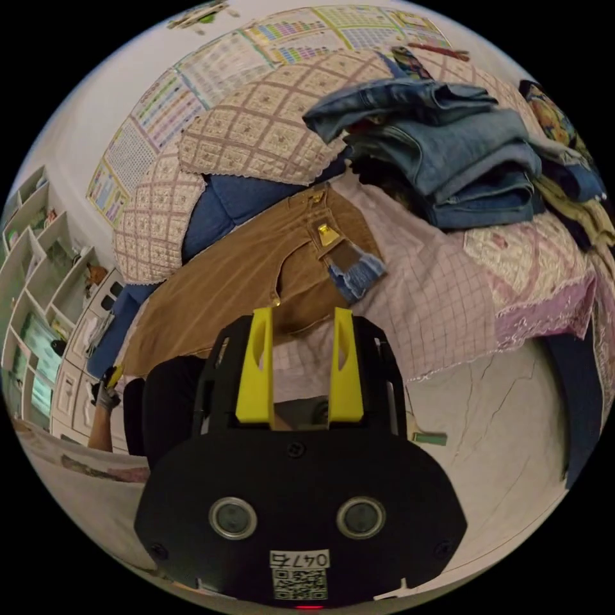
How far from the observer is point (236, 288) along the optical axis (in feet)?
1.31

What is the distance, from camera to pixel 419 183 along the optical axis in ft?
0.60

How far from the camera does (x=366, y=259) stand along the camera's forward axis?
24.1 cm

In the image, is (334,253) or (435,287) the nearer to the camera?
(435,287)

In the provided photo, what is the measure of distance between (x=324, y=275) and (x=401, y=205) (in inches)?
8.31

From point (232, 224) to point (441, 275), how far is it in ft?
3.02

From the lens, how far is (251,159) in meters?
0.55

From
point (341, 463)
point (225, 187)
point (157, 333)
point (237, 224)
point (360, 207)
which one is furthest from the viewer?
point (237, 224)

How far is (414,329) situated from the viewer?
0.23 meters

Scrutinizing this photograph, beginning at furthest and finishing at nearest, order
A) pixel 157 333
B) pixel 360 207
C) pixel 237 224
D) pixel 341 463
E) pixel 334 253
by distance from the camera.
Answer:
pixel 237 224 → pixel 157 333 → pixel 360 207 → pixel 334 253 → pixel 341 463

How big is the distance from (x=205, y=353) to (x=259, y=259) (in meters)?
0.25

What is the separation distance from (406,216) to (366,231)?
0.08 meters

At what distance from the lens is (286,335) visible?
293 mm

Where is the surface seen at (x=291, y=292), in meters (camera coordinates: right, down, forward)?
(-0.032, -0.036, 0.310)

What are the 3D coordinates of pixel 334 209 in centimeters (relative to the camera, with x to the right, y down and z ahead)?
(6.2, -26.1, 41.2)

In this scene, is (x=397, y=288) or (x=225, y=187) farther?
(x=225, y=187)

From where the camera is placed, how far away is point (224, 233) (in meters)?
0.81

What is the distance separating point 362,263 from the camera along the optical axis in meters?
0.24

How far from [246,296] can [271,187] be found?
54.8 centimetres

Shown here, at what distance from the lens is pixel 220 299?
41.0 cm

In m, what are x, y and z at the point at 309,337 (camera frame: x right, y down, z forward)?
(-0.001, 0.040, 0.288)

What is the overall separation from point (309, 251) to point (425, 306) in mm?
237

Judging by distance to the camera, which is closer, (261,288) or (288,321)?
(288,321)
